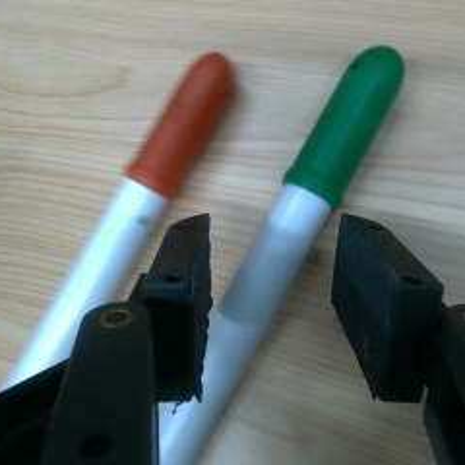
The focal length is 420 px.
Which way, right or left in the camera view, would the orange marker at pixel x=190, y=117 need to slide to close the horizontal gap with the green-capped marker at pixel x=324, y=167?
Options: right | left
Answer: right
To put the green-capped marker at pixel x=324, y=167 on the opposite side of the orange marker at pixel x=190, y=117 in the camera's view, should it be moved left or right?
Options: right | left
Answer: left
